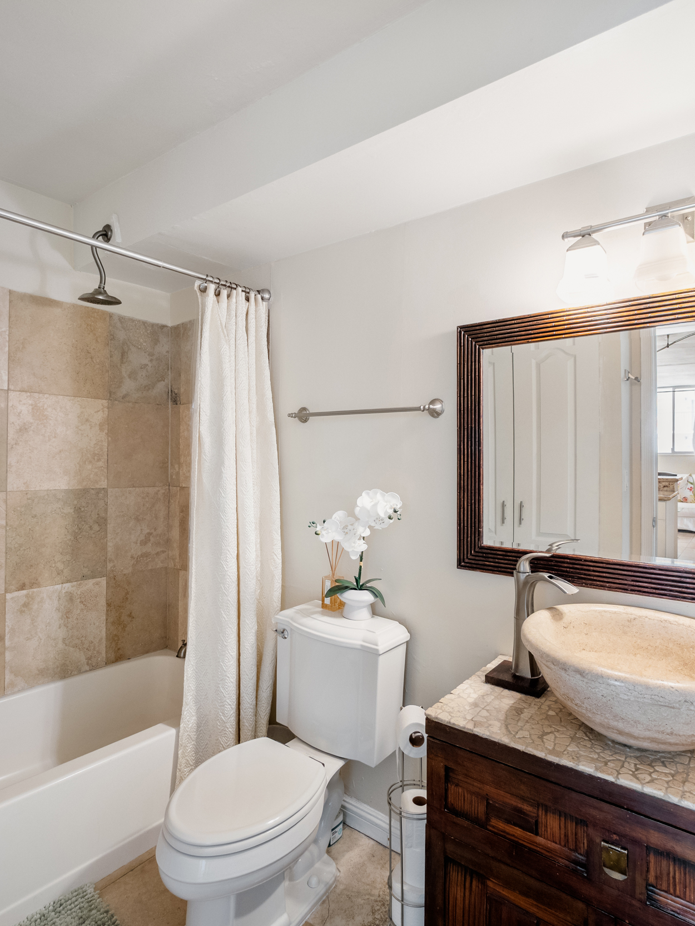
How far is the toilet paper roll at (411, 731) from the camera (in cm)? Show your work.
Opposite edges: (411, 705), (411, 757)
Physical span ≈ 15.9 cm
Apparent span = 757 − 705 = 52 px
Focal length ≈ 500 px
Depth = focal length × physical span ÷ apparent span = 500 × 15.9 ÷ 52 = 152.9 cm
